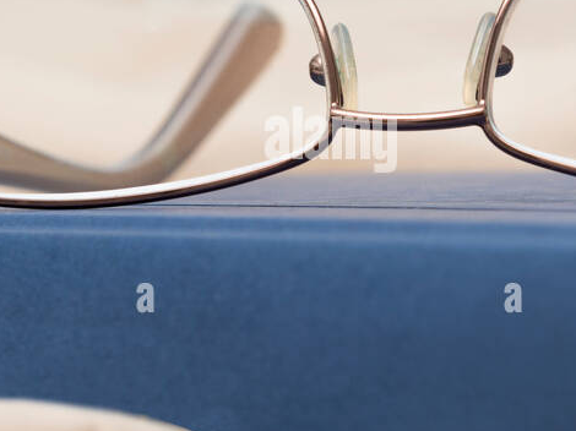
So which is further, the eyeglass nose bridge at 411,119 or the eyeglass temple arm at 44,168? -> Farther: the eyeglass temple arm
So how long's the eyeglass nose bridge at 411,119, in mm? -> Looks like 23 millimetres.
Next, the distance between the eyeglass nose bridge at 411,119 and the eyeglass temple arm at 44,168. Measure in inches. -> approx 2.6 inches
